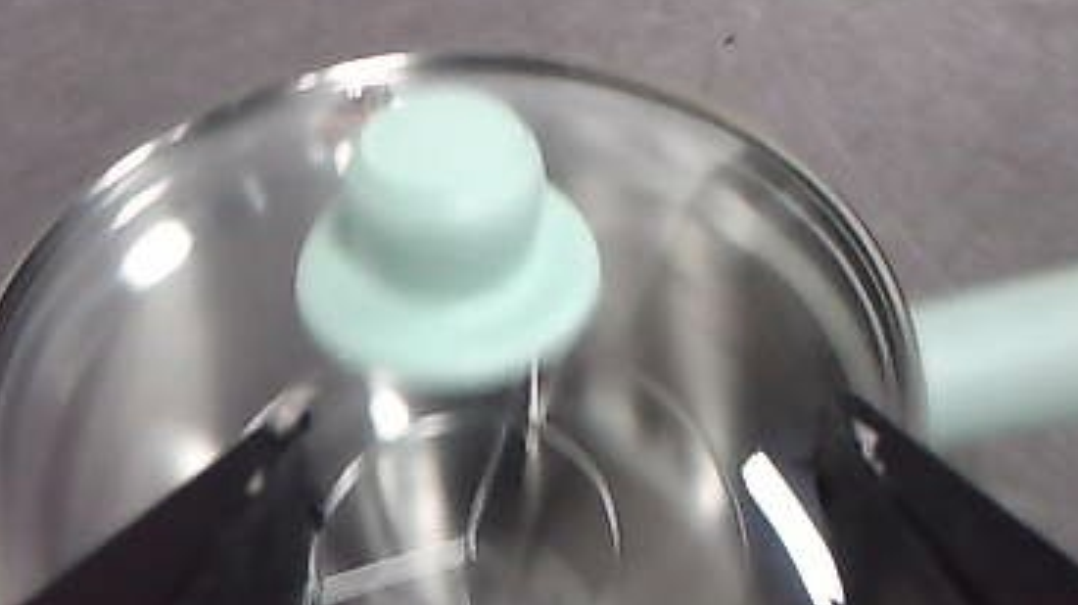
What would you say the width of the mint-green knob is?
44 millimetres.
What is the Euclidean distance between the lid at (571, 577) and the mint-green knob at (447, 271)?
94 millimetres.
